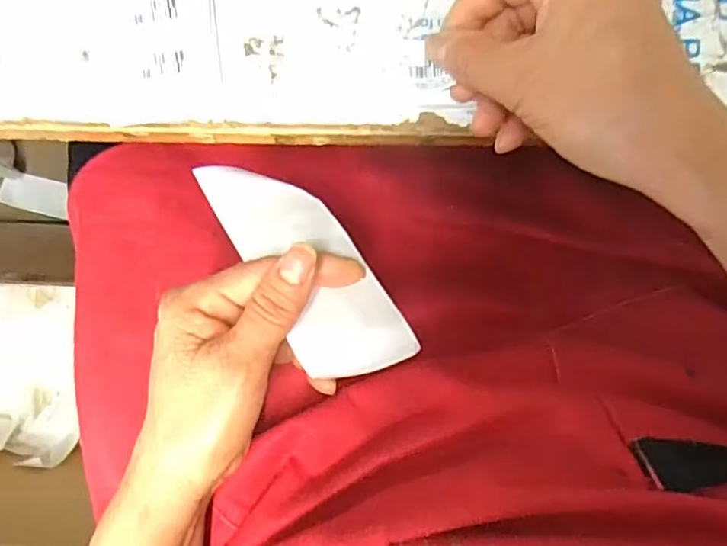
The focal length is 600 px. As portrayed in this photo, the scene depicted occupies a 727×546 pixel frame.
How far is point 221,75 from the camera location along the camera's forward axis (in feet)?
0.99

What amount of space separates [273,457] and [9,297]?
0.86m

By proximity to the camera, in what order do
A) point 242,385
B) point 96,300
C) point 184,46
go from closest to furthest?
point 242,385 → point 184,46 → point 96,300

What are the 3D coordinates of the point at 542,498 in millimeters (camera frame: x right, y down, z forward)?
(69, 87, 233)

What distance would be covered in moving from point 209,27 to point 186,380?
0.17 metres

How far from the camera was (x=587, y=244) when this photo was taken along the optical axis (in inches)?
14.75

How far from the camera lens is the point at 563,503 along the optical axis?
230mm

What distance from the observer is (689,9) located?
31.0 cm

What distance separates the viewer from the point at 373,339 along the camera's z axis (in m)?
0.28

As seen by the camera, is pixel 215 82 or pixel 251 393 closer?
pixel 251 393

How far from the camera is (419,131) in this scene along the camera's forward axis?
1.015ft

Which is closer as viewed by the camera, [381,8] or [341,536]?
[341,536]

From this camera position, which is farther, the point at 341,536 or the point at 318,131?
the point at 318,131

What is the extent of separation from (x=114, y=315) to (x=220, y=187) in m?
0.13

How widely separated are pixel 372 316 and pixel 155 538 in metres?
0.13

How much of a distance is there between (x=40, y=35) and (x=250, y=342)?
197 millimetres

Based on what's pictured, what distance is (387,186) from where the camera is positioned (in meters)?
0.43

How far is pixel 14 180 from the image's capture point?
0.86 meters

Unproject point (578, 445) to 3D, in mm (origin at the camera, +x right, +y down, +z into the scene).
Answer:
(90, 72, 251)

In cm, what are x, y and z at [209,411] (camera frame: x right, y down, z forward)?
(-6.3, 5.7, 24.7)

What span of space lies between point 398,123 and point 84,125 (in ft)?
0.52

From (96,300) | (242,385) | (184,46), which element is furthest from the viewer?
(96,300)

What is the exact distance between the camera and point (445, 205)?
42.2 centimetres
